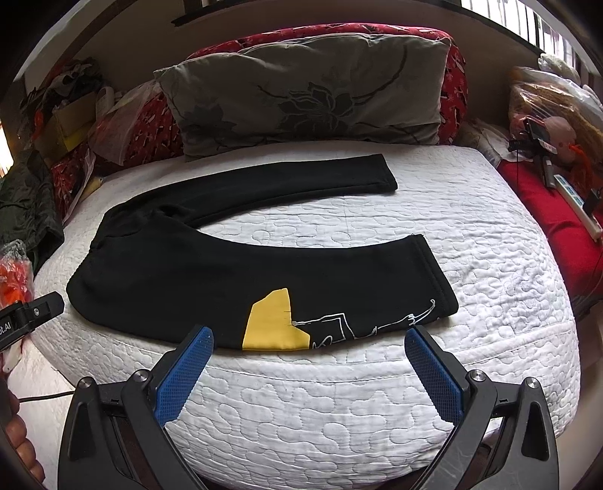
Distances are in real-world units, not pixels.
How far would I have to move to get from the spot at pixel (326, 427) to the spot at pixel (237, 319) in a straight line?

126 mm

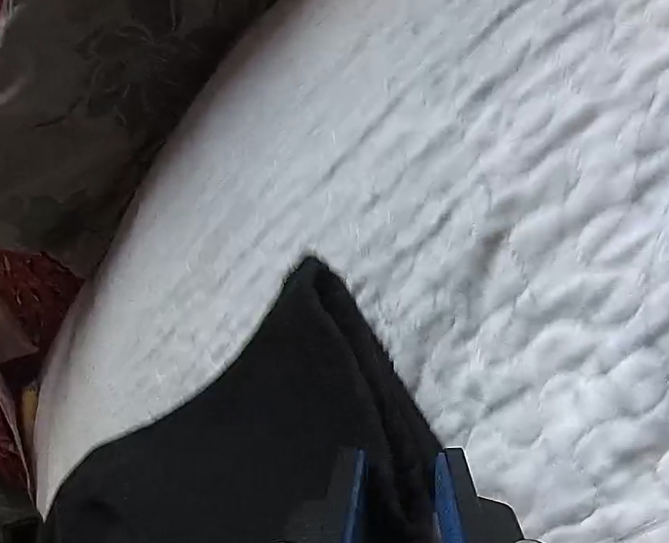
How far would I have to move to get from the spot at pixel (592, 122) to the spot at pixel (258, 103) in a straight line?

226 mm

